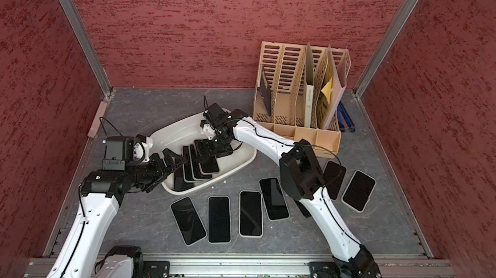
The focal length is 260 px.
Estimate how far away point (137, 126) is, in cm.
110.0
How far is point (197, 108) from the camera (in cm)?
116.9
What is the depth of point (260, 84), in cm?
101.2
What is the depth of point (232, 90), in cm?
124.4
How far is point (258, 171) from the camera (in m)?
0.977
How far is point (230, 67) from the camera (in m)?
1.171
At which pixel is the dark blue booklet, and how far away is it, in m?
(264, 89), 1.135 m
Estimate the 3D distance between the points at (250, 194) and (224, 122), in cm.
31.7
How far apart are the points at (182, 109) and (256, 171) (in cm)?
43.2
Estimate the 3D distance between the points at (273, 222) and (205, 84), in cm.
68.8
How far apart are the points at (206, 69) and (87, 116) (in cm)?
54.2
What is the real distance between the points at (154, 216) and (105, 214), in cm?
40.0
